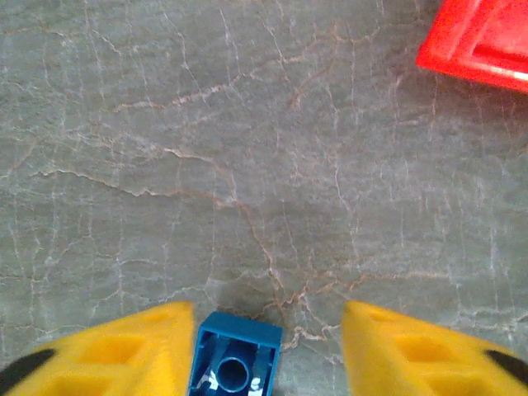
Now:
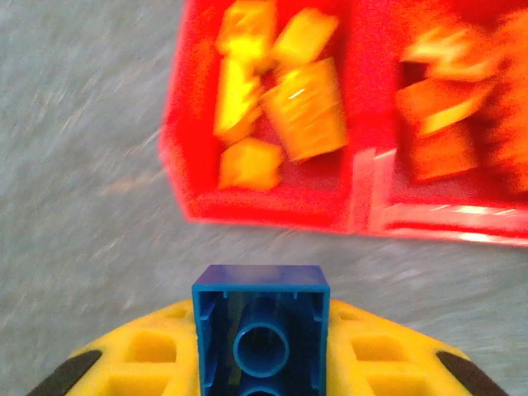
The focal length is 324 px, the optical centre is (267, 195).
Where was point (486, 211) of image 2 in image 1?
out of view
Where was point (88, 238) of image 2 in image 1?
[166, 73]
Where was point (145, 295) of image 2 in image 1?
[263, 192]
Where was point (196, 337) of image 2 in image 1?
on the gripper
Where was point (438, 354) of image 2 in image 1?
on the gripper
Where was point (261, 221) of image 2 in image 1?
out of view
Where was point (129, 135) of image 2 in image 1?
out of view
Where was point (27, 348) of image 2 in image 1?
[32, 236]
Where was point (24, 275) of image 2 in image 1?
[35, 112]
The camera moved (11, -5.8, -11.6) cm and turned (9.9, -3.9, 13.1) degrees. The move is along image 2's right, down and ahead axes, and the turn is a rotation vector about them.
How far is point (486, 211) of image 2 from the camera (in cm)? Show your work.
Same point in image 1: out of view, so can't triangulate
Depth ≈ 18.0 cm
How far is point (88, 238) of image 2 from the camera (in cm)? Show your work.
Same point in image 1: (166, 73)
Lens distortion: small
Without the rotation = (166, 73) rotated by (-9.9, 3.9, -13.1) degrees = (176, 156)
Shift in x = 176 - 88 = 88 px
Pixels from centre = 176 - 267 = -91 px
Depth = (focal length · move right - pixels from centre · move ahead) / shift = (324 · 11 - (-91) · (-11.6)) / 88 = (3564 - 1055.6) / 88 = 2508.4 / 88 = 28.5 cm
